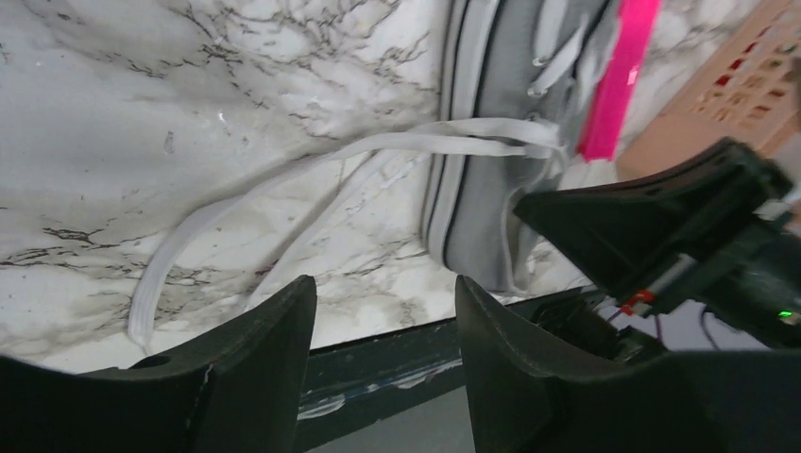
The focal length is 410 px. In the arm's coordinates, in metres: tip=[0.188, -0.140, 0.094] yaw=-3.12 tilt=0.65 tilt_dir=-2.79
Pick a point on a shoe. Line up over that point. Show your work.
Shoe: pixel (529, 47)
Going straight down, the gripper lands at: (289, 182)
Offset right in the image: about 0.109 m
Offset up in the image: about 0.057 m
Image right, in the arm's axes = (cos(yaw), sin(yaw)) = (cos(-3.12), sin(-3.12)) = (-1.000, -0.022)
Image up, in the arm's axes = (-sin(yaw), cos(yaw)) = (0.022, -1.000)
Move = offset right * image right + offset up * image up = 0.109 * (-1.000, -0.022) + 0.057 * (0.022, -1.000) = (-0.108, -0.059) m
Target = tip + move = (0.188, -0.140) + (-0.108, -0.059) = (0.080, -0.199) m
Distance to move = sqrt((-0.108)^2 + (-0.059)^2) = 0.123 m
Lined up before the move (within 0.02 m)? 0.123 >= 0.02, so no
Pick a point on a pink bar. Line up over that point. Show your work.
Pink bar: pixel (619, 79)
Going straight down, the gripper lands at: (289, 182)
Offset right in the image: about 0.250 m
Offset up in the image: about 0.010 m
Image right, in the arm's axes = (cos(yaw), sin(yaw)) = (cos(-3.12), sin(-3.12)) = (-1.000, -0.022)
Image up, in the arm's axes = (-sin(yaw), cos(yaw)) = (0.022, -1.000)
Move = offset right * image right + offset up * image up = 0.250 * (-1.000, -0.022) + 0.010 * (0.022, -1.000) = (-0.250, -0.015) m
Target = tip + move = (0.188, -0.140) + (-0.250, -0.015) = (-0.062, -0.155) m
Distance to move = sqrt((-0.250)^2 + (-0.015)^2) = 0.250 m
Lined up before the move (within 0.02 m)? 0.250 >= 0.02, so no
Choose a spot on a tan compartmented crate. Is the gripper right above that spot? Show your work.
Tan compartmented crate: pixel (735, 101)
Going straight down, the gripper lands at: (289, 182)
Offset right in the image: about 0.415 m
Offset up in the image: about -0.032 m (measured in the arm's xy plane; from this camera angle, the point appears above the landing spot)
Image right, in the arm's axes = (cos(yaw), sin(yaw)) = (cos(-3.12), sin(-3.12)) = (-1.000, -0.022)
Image up, in the arm's axes = (-sin(yaw), cos(yaw)) = (0.022, -1.000)
Move = offset right * image right + offset up * image up = 0.415 * (-1.000, -0.022) + (-0.032) * (0.022, -1.000) = (-0.416, 0.023) m
Target = tip + move = (0.188, -0.140) + (-0.416, 0.023) = (-0.228, -0.117) m
Distance to move = sqrt((-0.416)^2 + 0.023^2) = 0.417 m
Lined up (within 0.02 m)? 0.417 >= 0.02, so no
